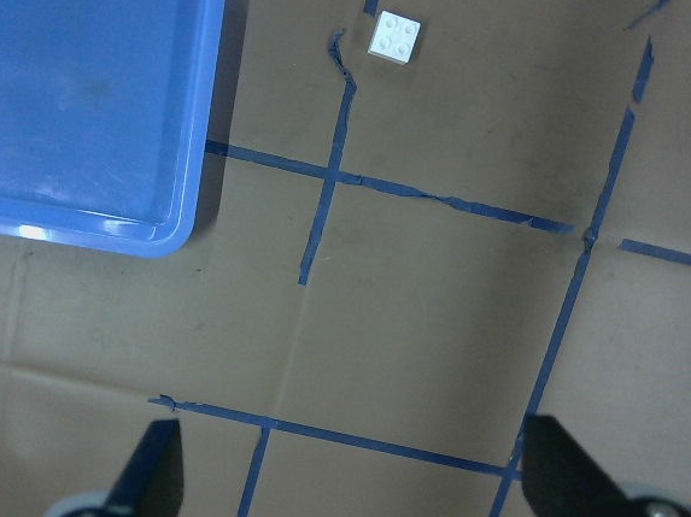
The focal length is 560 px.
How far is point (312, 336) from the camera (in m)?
0.51
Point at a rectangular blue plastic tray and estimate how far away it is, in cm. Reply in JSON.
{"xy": [68, 50], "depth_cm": 46.0}
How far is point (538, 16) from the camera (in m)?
0.46
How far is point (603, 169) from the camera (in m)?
0.48
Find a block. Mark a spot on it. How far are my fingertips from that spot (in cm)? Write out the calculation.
Where the fingertips would meet: at (348, 429), depth ~ 16.0 cm
Block: at (394, 35), depth ~ 44.2 cm
Ahead = object depth - fingertip depth = 44.2 - 16.0 = 28.2 cm
Right of the fingertips ~ 5.7 cm
Down from the fingertips ~ -20.9 cm
Straight-line distance = sqrt(ahead**2 + right**2 + down**2) = sqrt(28.2**2 + 5.7**2 + (-20.9)**2) = 35.6 cm
